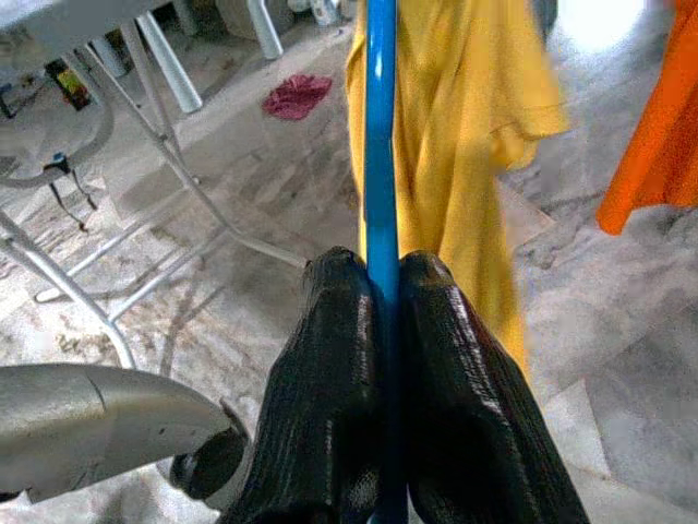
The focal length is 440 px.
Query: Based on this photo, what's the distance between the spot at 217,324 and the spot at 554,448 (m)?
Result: 1.042
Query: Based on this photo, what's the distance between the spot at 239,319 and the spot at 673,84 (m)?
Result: 0.924
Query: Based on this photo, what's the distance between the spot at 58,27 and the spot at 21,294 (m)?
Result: 1.095
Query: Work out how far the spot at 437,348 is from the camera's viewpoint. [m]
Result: 0.065
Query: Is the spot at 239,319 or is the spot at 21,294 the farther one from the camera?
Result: spot at 21,294
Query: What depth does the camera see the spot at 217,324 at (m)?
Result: 1.038
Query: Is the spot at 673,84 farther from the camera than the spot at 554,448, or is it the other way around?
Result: spot at 673,84
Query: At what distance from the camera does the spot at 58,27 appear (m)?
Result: 0.472
